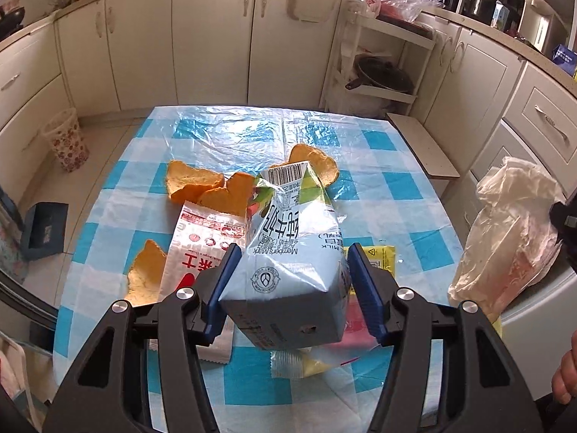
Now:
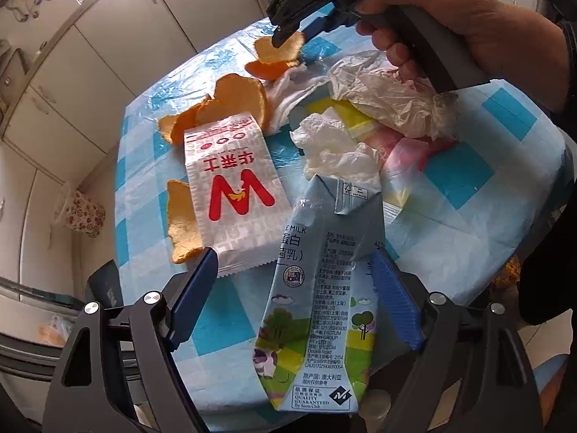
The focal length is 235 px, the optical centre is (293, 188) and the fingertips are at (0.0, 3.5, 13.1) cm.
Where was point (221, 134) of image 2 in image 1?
[212, 231]
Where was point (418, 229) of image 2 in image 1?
[318, 392]
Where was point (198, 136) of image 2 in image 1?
[193, 217]
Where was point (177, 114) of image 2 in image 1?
[189, 170]
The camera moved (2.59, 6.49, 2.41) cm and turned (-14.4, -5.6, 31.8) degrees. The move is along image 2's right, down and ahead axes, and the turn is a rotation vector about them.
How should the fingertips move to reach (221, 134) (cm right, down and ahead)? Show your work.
Same point in image 1: (212, 231)
Lens distortion: too large to triangulate
Depth by eye ≈ 19.6 cm
Right of the camera ≈ -6.3 cm
Down from the camera ≈ -4.8 cm
Offset = (right, down, depth) - fingertips = (-6.3, -4.8, 19.6) - (0.0, 3.5, 13.1) = (-6.3, -8.3, 6.5) cm
Is that point where the fingertips would close? no
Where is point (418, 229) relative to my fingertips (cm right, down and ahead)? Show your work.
Same point in image 1: (318, 392)
Lens distortion: too large to triangulate
Depth by eye ≈ 14.1 cm
Right of the camera ≈ 8.5 cm
Down from the camera ≈ 2.8 cm
Offset = (right, down, depth) - fingertips = (8.5, 2.8, 14.1) - (0.0, 3.5, 13.1) = (8.5, -0.7, 1.0) cm
Is that point where the fingertips would close? no
